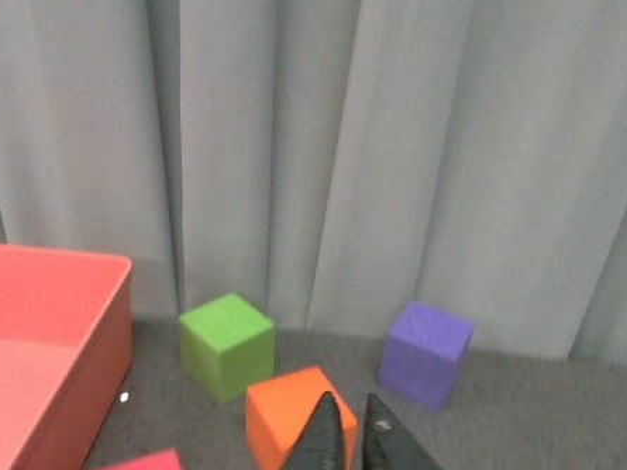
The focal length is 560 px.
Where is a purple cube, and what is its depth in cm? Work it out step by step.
Pixel: (426, 344)
Endpoints: (406, 396), (439, 310)
Size in the image = √((439 - 406)² + (396 - 310)²) = 92 px
Physical size ≈ 8.2 cm
Distance = focal length × physical size / size in the image = 560 × 8.2 / 92 = 49.9 cm
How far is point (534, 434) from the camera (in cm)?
47.6
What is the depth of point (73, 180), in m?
0.504
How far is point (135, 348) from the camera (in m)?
0.543
